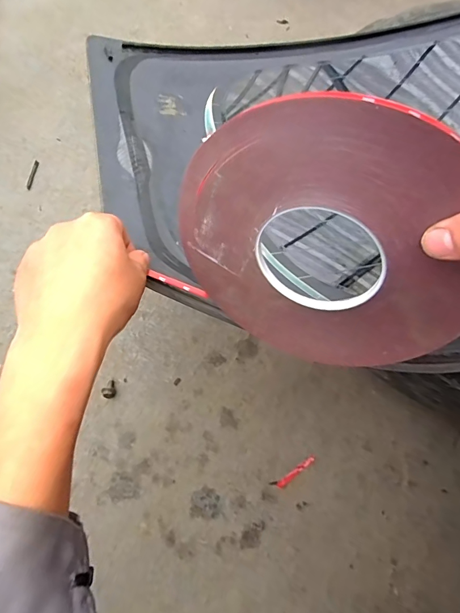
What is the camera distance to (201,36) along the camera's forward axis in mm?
799

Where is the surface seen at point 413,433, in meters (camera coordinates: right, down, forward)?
(0.244, 0.160, 0.578)

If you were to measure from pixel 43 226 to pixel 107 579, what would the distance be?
0.500 m

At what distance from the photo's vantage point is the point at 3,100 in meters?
0.718

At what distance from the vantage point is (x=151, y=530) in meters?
0.531

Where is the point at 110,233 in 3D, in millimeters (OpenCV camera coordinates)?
(-78, -50, 247)

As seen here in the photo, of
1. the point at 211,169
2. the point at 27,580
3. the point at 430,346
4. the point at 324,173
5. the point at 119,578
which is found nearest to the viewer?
the point at 27,580

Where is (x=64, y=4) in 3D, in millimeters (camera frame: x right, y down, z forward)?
(-389, -716, 807)

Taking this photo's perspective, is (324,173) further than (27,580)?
Yes

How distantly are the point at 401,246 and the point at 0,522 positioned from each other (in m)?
0.231

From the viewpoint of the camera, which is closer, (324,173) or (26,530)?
(26,530)

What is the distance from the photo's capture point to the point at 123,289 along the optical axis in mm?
237

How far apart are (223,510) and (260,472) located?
6.4cm

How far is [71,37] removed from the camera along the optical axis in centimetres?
78.0

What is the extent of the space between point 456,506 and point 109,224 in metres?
0.553

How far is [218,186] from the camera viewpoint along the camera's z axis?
23.7cm

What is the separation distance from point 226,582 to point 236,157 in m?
0.500

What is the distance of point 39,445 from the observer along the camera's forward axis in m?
0.189

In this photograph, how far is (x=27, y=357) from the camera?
0.202 meters

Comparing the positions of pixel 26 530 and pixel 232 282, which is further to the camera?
pixel 232 282

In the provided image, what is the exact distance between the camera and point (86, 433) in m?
0.553

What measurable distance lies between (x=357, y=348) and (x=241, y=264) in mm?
102

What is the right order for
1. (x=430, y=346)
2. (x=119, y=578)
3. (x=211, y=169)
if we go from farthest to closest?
(x=119, y=578)
(x=430, y=346)
(x=211, y=169)
